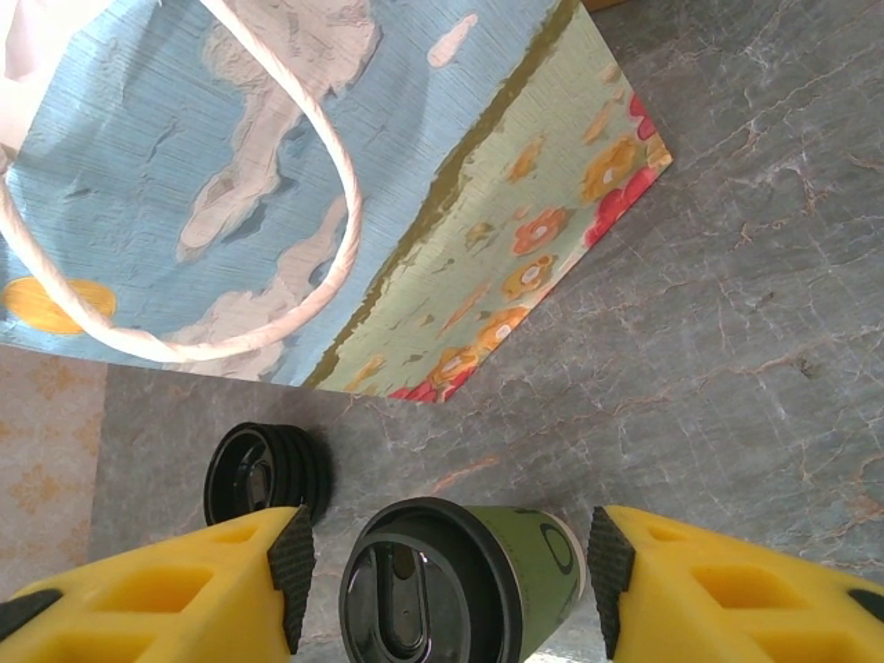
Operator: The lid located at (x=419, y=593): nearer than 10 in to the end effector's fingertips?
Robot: Yes.
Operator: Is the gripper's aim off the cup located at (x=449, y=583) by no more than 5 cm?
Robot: No.
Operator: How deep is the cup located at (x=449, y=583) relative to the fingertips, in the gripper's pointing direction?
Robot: About 0.074 m.
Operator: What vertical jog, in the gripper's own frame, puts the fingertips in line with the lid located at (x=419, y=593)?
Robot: Down 0.116 m.
